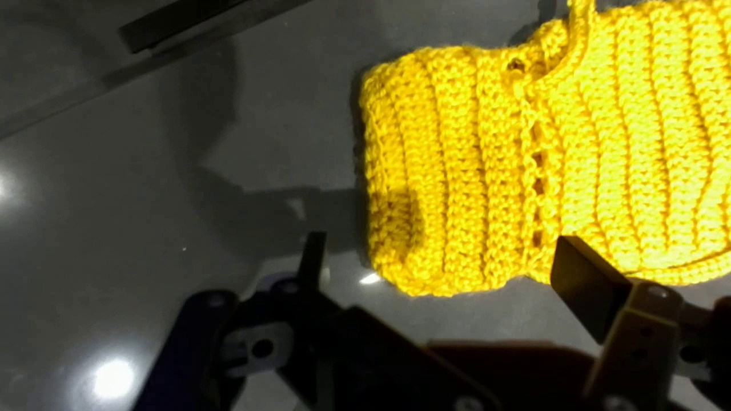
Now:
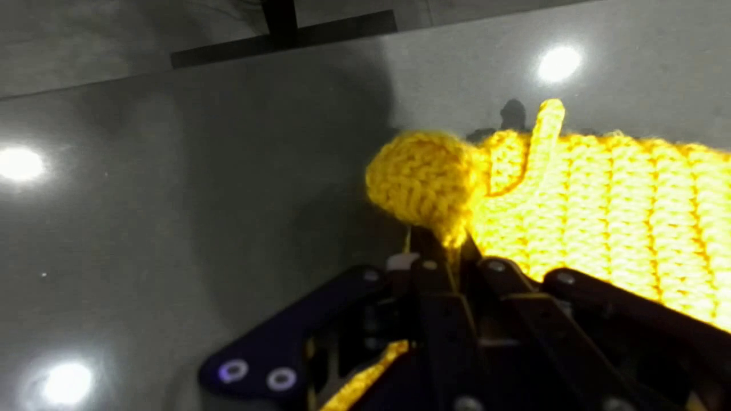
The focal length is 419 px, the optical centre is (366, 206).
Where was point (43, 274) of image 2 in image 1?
[182, 246]
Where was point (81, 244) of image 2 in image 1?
[207, 212]
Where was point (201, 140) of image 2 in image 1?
[284, 92]
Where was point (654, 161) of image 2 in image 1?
[686, 15]
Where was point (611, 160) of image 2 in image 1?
[649, 23]
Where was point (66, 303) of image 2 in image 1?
[210, 266]
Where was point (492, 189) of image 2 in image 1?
[553, 75]
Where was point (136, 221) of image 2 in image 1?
[249, 180]
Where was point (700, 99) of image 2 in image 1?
out of view
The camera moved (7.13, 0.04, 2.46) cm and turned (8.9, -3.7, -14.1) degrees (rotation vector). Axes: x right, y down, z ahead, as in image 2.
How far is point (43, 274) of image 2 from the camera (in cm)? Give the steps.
In image 1: (182, 246)
Lens distortion: small
Without the rotation = (182, 246) rotated by (-8.9, 3.7, 14.1) degrees = (198, 268)
Shift in x = 198 - 43 = 155 px
Pixels from centre = 198 - 366 = -168 px
Depth = (focal length * move right - pixels from centre * move ahead) / shift = (419 * 7.13 - (-168) * 2.46) / 155 = (2987.47 - (-413.28)) / 155 = 3400.75 / 155 = 21.9 cm
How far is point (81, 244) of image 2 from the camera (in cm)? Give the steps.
In image 1: (207, 212)
Lens distortion: small
Without the rotation = (207, 212) rotated by (-8.9, 3.7, 14.1) degrees = (231, 241)
Shift in x = 231 - 81 = 150 px
Pixels from centre = 231 - 366 = -135 px
Depth = (focal length * move right - pixels from centre * move ahead) / shift = (419 * 7.13 - (-135) * 2.46) / 150 = (2987.47 - (-332.1)) / 150 = 3319.57 / 150 = 22.1 cm
